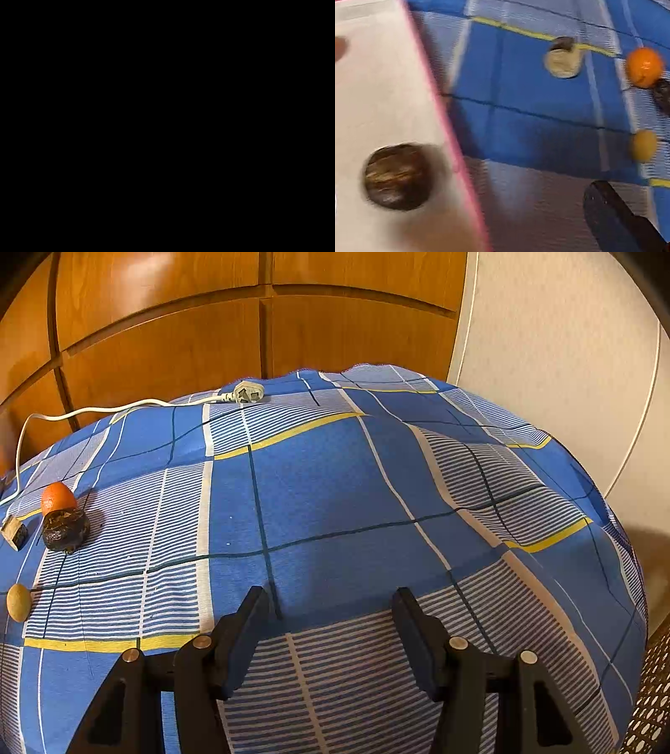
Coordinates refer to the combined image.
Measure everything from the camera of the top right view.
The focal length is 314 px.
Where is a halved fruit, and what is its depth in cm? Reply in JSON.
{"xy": [562, 57], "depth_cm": 27.0}
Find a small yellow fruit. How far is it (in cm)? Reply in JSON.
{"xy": [644, 144], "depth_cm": 21.7}
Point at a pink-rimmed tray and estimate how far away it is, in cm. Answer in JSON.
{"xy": [379, 245], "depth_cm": 16.6}
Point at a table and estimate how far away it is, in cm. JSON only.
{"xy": [526, 61], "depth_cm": 29.2}
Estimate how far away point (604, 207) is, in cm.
9.1
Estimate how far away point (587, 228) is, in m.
0.185
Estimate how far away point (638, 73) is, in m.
0.273
